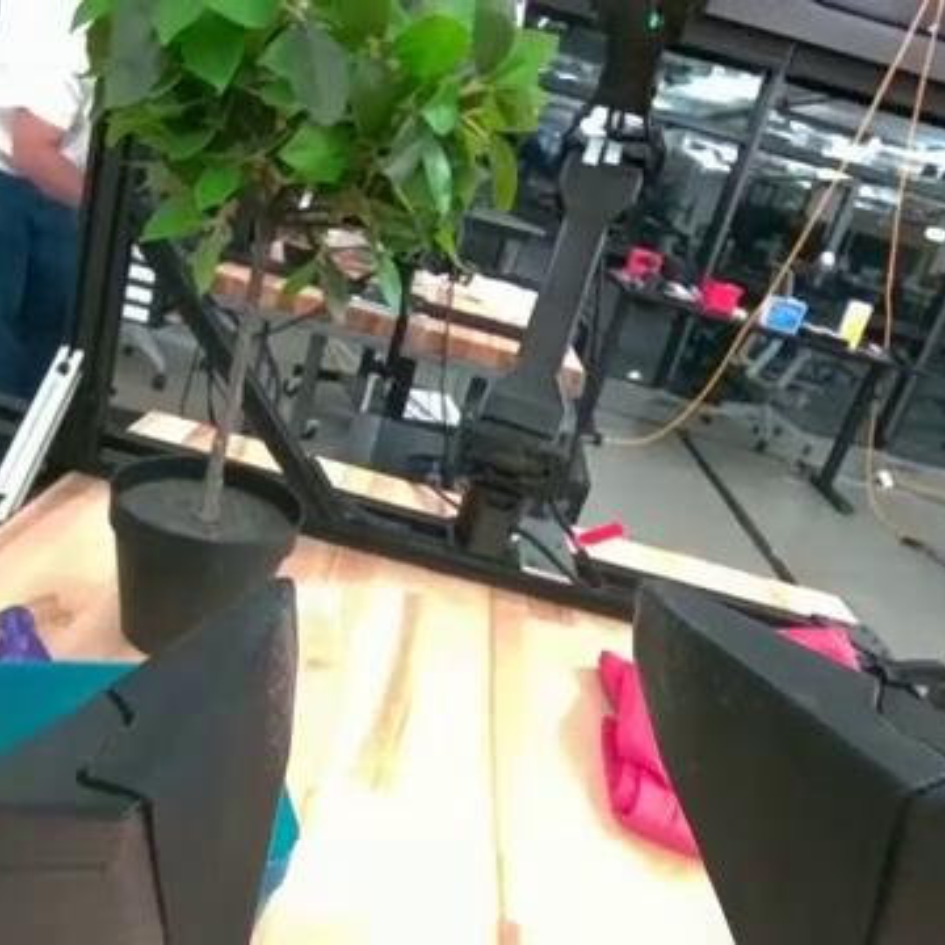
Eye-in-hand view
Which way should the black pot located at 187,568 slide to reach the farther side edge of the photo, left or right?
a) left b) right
b) right
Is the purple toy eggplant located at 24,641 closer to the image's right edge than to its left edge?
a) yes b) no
b) no
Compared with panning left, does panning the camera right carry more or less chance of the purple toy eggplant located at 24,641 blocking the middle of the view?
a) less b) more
a) less
